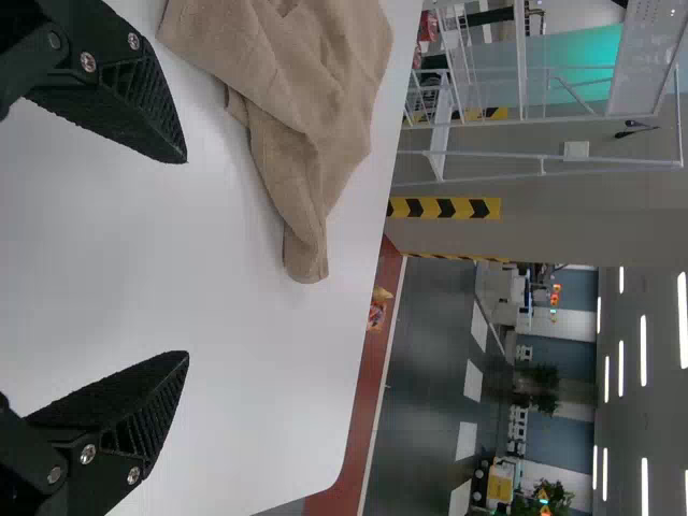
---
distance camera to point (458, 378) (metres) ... 5.8
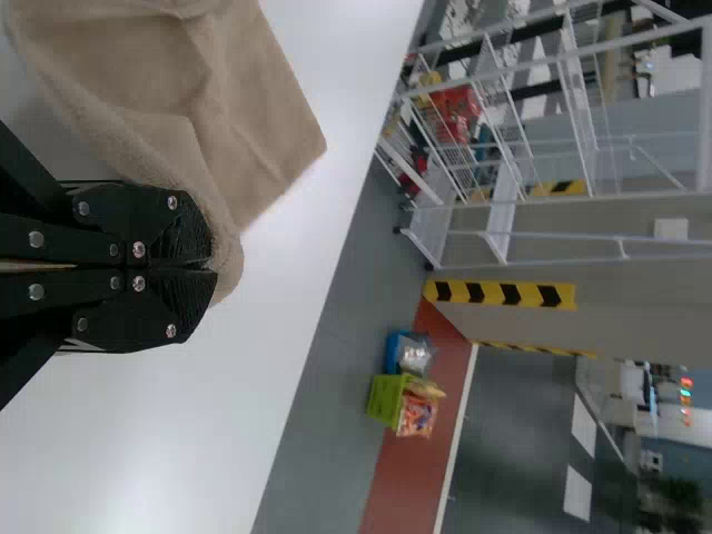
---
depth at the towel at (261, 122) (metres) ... 0.5
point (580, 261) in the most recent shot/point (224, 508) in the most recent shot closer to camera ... point (224, 508) in the most recent shot
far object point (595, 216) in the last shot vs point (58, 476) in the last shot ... point (595, 216) in the last shot
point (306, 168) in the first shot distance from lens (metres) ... 0.4
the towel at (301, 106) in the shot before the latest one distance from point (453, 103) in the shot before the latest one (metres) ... 2.3
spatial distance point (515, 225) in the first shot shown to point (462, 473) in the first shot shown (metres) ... 5.6
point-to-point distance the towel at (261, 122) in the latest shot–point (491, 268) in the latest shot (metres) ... 2.0
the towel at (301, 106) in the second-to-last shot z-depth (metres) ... 0.4
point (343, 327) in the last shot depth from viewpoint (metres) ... 1.9
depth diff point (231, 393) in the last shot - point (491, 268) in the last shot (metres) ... -1.8
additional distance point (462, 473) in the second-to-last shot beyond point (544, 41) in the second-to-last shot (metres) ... 4.0
